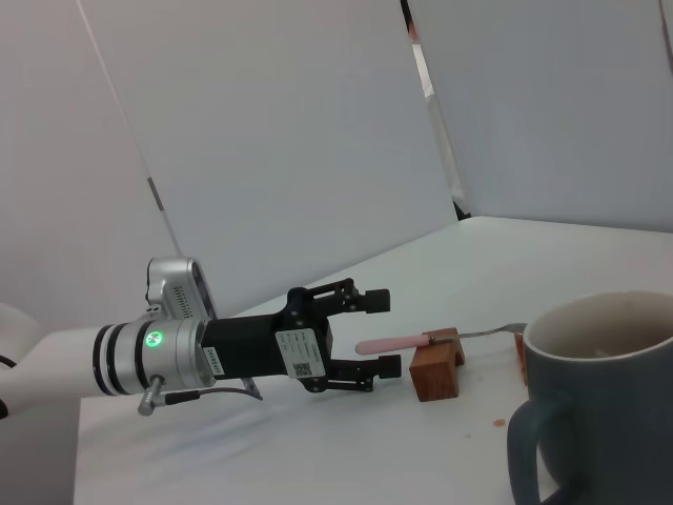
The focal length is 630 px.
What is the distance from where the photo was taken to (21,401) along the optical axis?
1.629 ft

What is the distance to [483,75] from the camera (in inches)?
32.23

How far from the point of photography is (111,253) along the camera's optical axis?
2.626 ft

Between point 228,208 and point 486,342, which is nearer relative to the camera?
point 486,342

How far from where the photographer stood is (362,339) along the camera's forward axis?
2.062ft

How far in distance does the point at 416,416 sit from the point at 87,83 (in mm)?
568

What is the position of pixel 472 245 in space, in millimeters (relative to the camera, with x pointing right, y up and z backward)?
(167, 11, -824)

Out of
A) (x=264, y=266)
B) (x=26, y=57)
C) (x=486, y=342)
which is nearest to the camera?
(x=486, y=342)

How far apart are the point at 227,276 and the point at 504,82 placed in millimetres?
433

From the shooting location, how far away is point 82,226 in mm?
784

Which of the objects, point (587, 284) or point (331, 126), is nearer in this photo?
point (587, 284)

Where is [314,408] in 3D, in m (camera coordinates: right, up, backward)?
(-0.023, -0.125, -0.516)

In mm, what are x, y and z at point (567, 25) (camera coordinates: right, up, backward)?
(231, 236, -664)

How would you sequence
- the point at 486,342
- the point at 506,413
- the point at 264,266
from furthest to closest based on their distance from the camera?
1. the point at 264,266
2. the point at 486,342
3. the point at 506,413

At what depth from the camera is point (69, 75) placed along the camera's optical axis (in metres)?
0.756

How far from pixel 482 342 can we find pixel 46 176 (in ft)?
1.791

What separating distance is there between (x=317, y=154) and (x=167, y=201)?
21.0 cm

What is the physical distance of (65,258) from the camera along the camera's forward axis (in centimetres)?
78.2

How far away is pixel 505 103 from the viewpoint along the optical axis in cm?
80.3

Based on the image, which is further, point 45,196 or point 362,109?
point 362,109

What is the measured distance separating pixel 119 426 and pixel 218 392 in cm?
9.6

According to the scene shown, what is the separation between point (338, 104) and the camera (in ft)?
2.876

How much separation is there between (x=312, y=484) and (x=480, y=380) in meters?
0.148
